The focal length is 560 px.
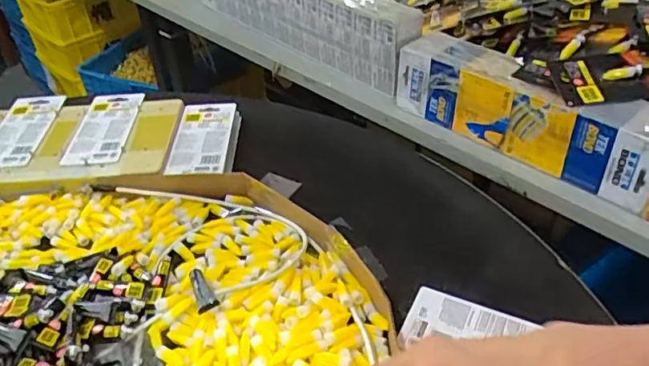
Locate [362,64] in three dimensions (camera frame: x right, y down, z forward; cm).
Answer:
(5.7, -17.7, 84.2)

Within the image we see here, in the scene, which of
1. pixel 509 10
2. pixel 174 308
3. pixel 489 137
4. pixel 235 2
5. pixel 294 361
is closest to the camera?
pixel 294 361

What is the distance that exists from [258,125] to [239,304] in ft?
1.042

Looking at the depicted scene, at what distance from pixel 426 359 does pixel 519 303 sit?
0.254 meters

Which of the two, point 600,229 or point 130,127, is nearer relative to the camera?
point 600,229

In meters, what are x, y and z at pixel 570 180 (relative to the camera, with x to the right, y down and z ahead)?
(0.287, -0.003, 0.654)

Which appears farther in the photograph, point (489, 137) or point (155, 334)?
point (489, 137)

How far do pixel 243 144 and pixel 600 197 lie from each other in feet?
1.427

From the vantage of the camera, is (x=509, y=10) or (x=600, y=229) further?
(x=509, y=10)

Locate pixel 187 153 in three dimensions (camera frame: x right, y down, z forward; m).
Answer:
(-0.168, -0.036, 0.686)

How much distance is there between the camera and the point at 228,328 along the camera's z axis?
489mm

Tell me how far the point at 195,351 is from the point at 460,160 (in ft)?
1.384

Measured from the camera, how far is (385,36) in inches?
30.68

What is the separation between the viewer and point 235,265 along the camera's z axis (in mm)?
564

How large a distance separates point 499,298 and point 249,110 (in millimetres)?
424

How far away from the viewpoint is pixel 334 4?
827mm

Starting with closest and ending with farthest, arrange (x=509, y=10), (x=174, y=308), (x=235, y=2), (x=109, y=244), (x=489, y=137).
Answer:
1. (x=174, y=308)
2. (x=109, y=244)
3. (x=489, y=137)
4. (x=509, y=10)
5. (x=235, y=2)

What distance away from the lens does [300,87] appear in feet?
3.051

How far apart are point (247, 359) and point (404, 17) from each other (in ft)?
1.685

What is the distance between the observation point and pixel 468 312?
491 millimetres

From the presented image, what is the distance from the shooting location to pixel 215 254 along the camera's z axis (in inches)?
22.61

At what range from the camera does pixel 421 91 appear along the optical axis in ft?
2.517

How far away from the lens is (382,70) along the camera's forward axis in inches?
32.23
